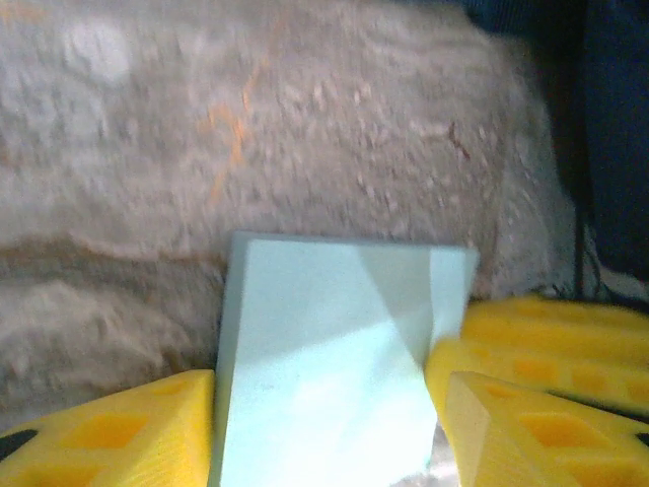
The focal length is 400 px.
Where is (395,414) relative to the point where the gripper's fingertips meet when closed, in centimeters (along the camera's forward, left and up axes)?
(2.3, -1.8, -1.5)

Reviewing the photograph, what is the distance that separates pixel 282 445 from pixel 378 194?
69mm

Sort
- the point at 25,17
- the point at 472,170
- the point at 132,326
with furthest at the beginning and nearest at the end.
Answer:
the point at 472,170 → the point at 132,326 → the point at 25,17

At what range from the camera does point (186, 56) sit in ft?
0.254

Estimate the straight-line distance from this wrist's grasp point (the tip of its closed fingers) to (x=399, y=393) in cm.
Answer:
3.0

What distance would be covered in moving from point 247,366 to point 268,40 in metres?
0.071

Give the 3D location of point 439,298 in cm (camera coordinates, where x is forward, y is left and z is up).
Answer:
(11.7, -3.2, -1.6)

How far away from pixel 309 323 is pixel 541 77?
0.371ft

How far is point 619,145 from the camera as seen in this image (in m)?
0.122

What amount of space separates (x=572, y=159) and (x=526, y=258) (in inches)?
1.67

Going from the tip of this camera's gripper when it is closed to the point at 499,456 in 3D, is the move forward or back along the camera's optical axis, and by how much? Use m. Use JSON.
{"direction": "back", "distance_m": 0.027}

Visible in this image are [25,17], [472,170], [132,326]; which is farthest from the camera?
[472,170]

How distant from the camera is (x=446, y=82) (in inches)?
4.42

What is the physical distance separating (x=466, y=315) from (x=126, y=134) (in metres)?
0.112

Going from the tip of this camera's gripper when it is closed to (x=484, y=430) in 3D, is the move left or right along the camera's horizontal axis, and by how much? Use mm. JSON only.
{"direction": "right", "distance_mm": 27}

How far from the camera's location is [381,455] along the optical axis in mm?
117

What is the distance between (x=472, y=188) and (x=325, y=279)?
6.5 cm

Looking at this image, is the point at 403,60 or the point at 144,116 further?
the point at 403,60

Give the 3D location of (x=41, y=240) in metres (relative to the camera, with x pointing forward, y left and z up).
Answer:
(0.073, 0.053, 0.001)

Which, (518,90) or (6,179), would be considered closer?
(6,179)

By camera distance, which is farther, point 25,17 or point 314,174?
point 314,174

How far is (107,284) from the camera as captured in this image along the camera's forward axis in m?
0.081

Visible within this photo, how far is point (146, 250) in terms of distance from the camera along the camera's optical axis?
83 mm

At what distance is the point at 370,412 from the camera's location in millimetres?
110

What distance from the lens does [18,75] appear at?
0.066 meters

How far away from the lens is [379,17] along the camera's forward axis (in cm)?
9.7

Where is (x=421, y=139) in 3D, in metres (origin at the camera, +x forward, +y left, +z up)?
(0.113, -0.026, 0.030)
